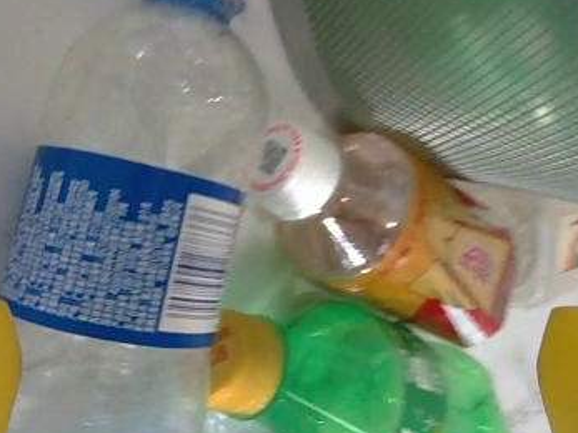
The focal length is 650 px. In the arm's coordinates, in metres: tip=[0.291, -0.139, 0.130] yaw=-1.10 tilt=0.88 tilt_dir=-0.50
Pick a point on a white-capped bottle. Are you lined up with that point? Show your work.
White-capped bottle: pixel (382, 233)
Spot straight below the gripper: (47, 246)
Gap right in the picture ~ 0.111 m
Gap up in the picture ~ -0.011 m
Picture right, in the arm's axes = (cos(yaw), sin(yaw)) = (cos(-1.10), sin(-1.10)) = (0.454, -0.891)
Picture up, in the arm's axes = (-sin(yaw), cos(yaw)) = (0.891, 0.454)
Move = gap right * picture right + gap up * picture up = 0.111 * (0.454, -0.891) + (-0.011) * (0.891, 0.454) = (0.041, -0.104) m
Goal = tip + move = (0.291, -0.139) + (0.041, -0.104) = (0.332, -0.243) m
Length of the move = sqrt(0.041**2 + (-0.104)**2) = 0.112 m
Lined up (within 0.02 m)? 0.112 >= 0.02, so no
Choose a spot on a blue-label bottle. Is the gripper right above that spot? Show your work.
Blue-label bottle: pixel (135, 237)
Spot straight below the gripper: (47, 246)
Gap right in the picture ~ 0.015 m
Gap up in the picture ~ 0.003 m
Picture right, in the arm's axes = (cos(yaw), sin(yaw)) = (cos(-1.10), sin(-1.10)) = (0.454, -0.891)
Picture up, in the arm's axes = (-sin(yaw), cos(yaw)) = (0.891, 0.454)
Move = gap right * picture right + gap up * picture up = 0.015 * (0.454, -0.891) + 0.003 * (0.891, 0.454) = (0.009, -0.012) m
Goal = tip + move = (0.291, -0.139) + (0.009, -0.012) = (0.300, -0.151) m
Length of the move = sqrt(0.009**2 + (-0.012)**2) = 0.015 m
Lined up (within 0.02 m)? 0.015 < 0.02, so yes
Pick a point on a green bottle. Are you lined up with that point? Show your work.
Green bottle: pixel (382, 395)
Spot straight below the gripper: (47, 246)
Gap right in the picture ~ 0.106 m
Gap up in the picture ~ -0.064 m
Picture right, in the arm's axes = (cos(yaw), sin(yaw)) = (cos(-1.10), sin(-1.10)) = (0.454, -0.891)
Picture up, in the arm's axes = (-sin(yaw), cos(yaw)) = (0.891, 0.454)
Move = gap right * picture right + gap up * picture up = 0.106 * (0.454, -0.891) + (-0.064) * (0.891, 0.454) = (-0.009, -0.124) m
Goal = tip + move = (0.291, -0.139) + (-0.009, -0.124) = (0.282, -0.263) m
Length of the move = sqrt((-0.009)**2 + (-0.124)**2) = 0.124 m
Lined up (within 0.02 m)? 0.124 >= 0.02, so no
